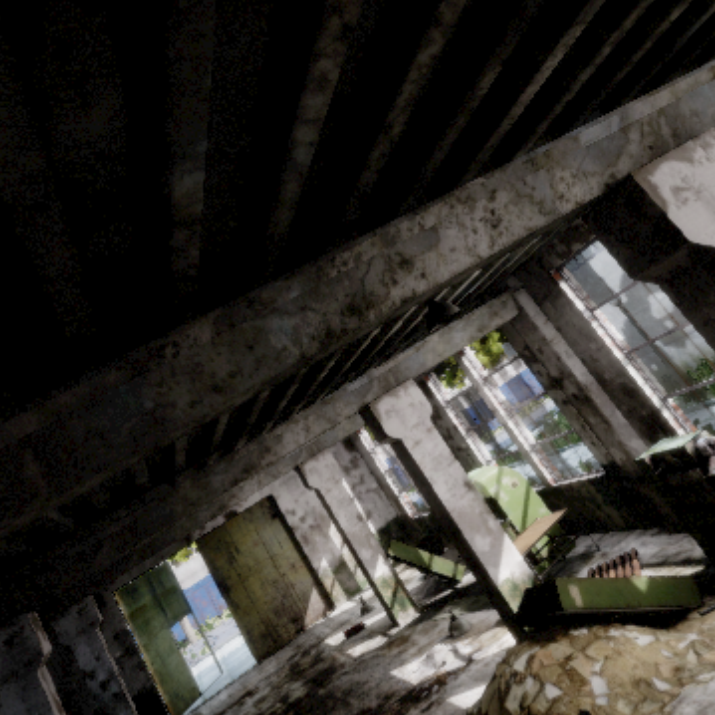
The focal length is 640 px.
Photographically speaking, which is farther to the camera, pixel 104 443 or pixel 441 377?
pixel 441 377

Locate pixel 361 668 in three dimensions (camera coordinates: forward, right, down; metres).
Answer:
(13.47, -0.06, 6.02)

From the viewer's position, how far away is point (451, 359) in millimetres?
58375

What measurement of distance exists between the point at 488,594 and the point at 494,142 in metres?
7.44

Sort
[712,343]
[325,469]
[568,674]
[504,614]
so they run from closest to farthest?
1. [712,343]
2. [568,674]
3. [504,614]
4. [325,469]

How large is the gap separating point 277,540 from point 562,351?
13.1m

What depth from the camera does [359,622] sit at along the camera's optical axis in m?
17.1

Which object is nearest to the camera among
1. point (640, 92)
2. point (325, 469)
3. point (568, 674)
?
point (640, 92)

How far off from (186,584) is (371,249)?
45357mm

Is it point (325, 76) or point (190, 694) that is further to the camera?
point (190, 694)

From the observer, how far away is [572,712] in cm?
712

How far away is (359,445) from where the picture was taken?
21625 mm

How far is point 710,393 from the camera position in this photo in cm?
1822

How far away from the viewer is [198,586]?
125 ft

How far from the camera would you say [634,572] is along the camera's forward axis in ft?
32.7

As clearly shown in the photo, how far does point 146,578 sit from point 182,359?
1970cm

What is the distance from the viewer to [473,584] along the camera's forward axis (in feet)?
47.5

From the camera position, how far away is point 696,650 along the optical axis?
739 centimetres

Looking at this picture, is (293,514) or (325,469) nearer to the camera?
(325,469)

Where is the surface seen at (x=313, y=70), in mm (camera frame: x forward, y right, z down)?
(2026, -152, -958)

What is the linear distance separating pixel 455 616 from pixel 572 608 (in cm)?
470

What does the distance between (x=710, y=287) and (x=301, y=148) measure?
118 inches

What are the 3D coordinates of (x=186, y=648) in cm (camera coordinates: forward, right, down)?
(3418, -918, 1495)
